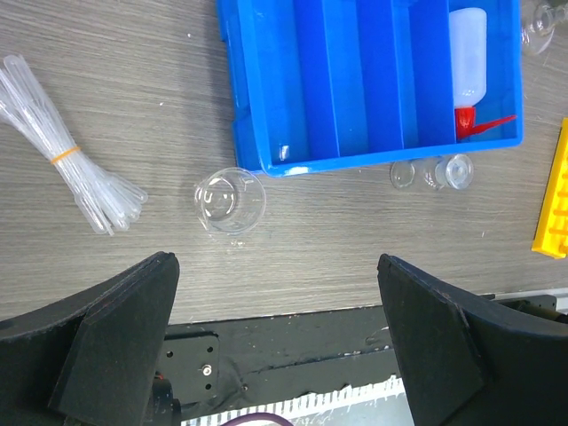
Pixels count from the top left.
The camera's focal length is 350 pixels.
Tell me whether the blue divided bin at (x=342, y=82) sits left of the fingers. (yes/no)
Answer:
no
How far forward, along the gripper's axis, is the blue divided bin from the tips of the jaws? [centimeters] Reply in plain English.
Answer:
About 29.5 centimeters, forward only.
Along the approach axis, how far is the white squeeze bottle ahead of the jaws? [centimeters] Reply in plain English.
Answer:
35.2 centimeters along the approach axis.
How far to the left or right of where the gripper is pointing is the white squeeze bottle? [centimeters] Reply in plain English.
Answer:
22.3 centimeters right, approximately.
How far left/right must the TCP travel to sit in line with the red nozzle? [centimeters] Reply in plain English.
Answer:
Around 23.7 centimeters right.
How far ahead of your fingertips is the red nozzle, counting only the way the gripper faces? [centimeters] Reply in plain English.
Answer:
Roughly 28.3 centimeters.
